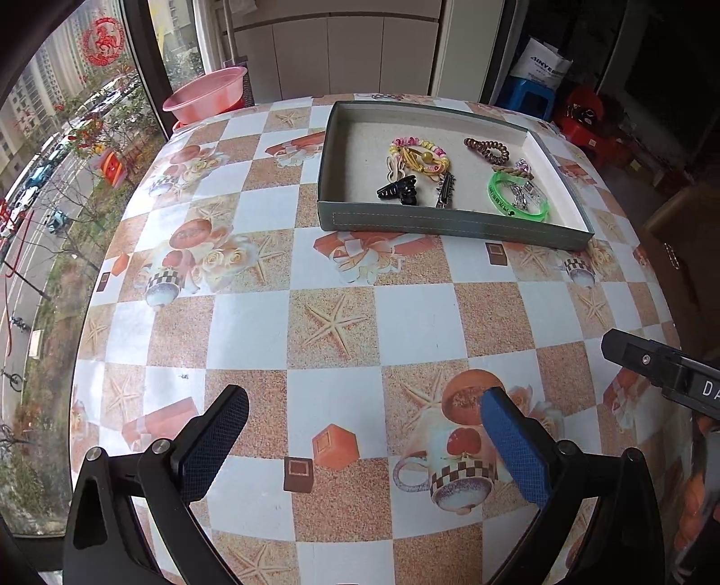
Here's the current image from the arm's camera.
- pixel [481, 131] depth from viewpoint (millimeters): 318
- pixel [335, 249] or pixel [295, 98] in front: pixel [335, 249]
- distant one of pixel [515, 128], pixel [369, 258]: pixel [515, 128]
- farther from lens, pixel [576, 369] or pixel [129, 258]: pixel [129, 258]
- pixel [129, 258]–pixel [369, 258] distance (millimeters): 269
